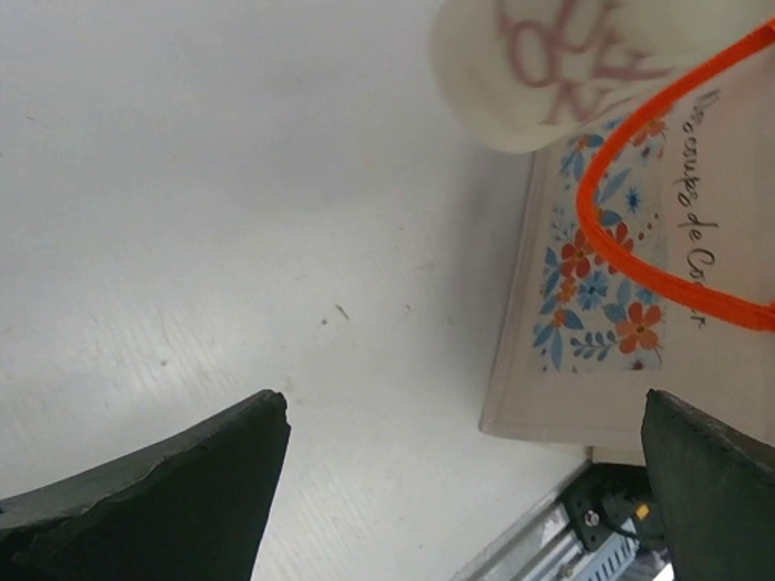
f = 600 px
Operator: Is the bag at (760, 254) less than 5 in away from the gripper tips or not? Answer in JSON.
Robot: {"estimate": false}
